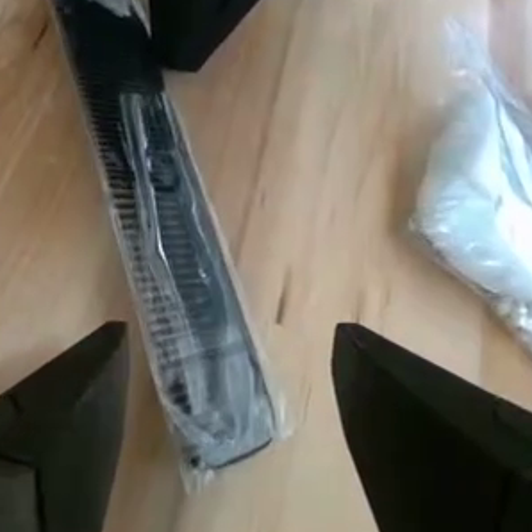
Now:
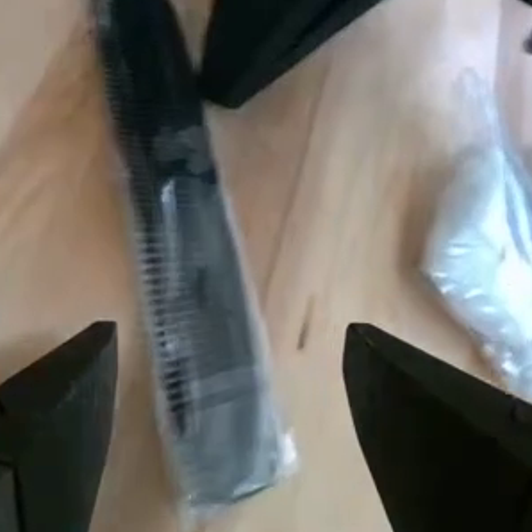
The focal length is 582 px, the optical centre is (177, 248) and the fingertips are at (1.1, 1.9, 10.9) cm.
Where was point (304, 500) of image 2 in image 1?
[298, 465]
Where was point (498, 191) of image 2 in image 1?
[492, 139]
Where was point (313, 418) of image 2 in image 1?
[299, 385]
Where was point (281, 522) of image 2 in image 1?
[278, 486]
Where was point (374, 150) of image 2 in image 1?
[350, 105]
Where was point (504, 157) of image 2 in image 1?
[497, 102]
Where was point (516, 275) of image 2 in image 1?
[521, 225]
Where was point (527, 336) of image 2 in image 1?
out of view
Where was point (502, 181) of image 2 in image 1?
[496, 128]
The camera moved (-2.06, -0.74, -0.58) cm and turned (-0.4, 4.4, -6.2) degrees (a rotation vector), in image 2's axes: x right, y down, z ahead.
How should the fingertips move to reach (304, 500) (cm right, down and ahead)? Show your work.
In image 1: (298, 465)
Lens distortion: small
Corrected for the turn = (298, 465) rotated by (0.4, -4.4, 6.2) degrees = (228, 467)
Shift in x = 228 - 304 = -76 px
Pixels from centre = 228 - 177 = 51 px
Depth = (focal length * move right - pixels from centre * move ahead) / shift = (582 * (-2.06) - 51 * (-0.58)) / (-76) = (-1198.92 - (-29.58)) / (-76) = -1169.34 / (-76) = 15.4 cm
Right of the camera = (x - centre x) * depth / focal length = (304 - 177) * 15.4 / 582 = 3.4 cm
Down from the camera = (y - centre y) * depth / focal length = (500 - 248) * 15.4 / 582 = 6.7 cm
Offset = (right, down, depth) - fingertips = (3.4, 6.7, 15.4) - (1.1, 1.9, 10.9) = (2.3, 4.8, 4.5) cm
If I closed now, would that point be between the fingertips? no
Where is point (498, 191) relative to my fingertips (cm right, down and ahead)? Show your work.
In image 1: (492, 139)
Lens distortion: small
Corrected for the turn = (492, 139) rotated by (0.4, -4.4, 6.2) degrees = (446, 170)
Shift in x = 446 - 498 = -52 px
Pixels from centre = 446 - 177 = 269 px
Depth = (focal length * move right - pixels from centre * move ahead) / shift = (582 * (-2.06) - 269 * (-0.58)) / (-52) = (-1198.92 - (-156.02)) / (-52) = -1042.9 / (-52) = 20.1 cm
Right of the camera = (x - centre x) * depth / focal length = (498 - 177) * 20.1 / 582 = 11.1 cm
Down from the camera = (y - centre y) * depth / focal length = (191 - 248) * 20.1 / 582 = -2.0 cm
Offset = (right, down, depth) - fingertips = (11.1, -2.0, 20.1) - (1.1, 1.9, 10.9) = (10.0, -3.9, 9.2) cm
If I closed now, would that point be between the fingertips? no
